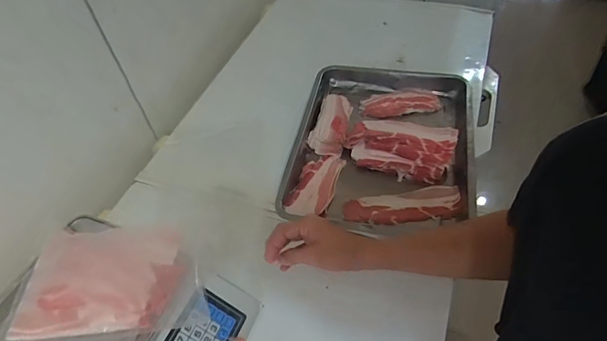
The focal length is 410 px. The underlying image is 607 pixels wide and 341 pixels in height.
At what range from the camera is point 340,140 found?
0.828 meters

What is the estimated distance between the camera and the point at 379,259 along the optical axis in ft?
1.843

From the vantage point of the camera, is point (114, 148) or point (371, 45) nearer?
point (114, 148)

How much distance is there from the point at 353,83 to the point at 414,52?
1.159 feet

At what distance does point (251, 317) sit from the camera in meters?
0.642

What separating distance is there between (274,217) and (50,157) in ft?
1.401

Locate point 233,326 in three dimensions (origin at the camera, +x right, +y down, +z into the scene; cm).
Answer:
(-10.6, 23.4, 62.1)

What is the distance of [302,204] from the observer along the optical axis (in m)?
0.742

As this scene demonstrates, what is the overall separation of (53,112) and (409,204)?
0.665m

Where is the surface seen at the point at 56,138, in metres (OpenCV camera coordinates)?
(-0.457, -0.059, 0.762)

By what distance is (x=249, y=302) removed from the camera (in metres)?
0.651

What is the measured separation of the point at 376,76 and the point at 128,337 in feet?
2.265

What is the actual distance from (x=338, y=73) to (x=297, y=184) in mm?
292

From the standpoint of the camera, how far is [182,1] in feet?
3.581

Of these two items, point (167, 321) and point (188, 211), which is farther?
point (188, 211)

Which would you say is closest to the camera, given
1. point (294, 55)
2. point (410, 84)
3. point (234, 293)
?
point (234, 293)

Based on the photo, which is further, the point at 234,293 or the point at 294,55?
the point at 294,55

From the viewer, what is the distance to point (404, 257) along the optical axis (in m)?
0.556

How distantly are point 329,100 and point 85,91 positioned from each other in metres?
0.474

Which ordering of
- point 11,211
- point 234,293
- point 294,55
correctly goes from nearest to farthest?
point 234,293 → point 11,211 → point 294,55

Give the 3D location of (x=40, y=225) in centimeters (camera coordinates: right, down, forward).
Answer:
(-47.9, 9.9, 75.1)

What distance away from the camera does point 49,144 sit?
755mm

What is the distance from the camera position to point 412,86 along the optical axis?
2.960ft
